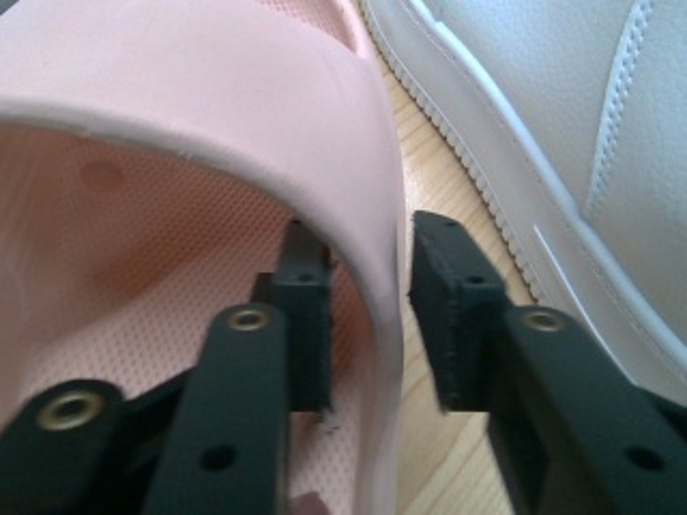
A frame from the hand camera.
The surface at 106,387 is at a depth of 6.2 centimeters.
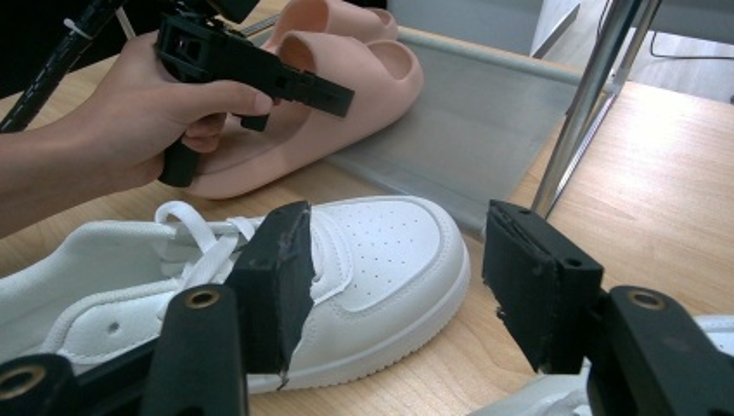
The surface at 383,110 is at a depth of 34.3 centimeters.
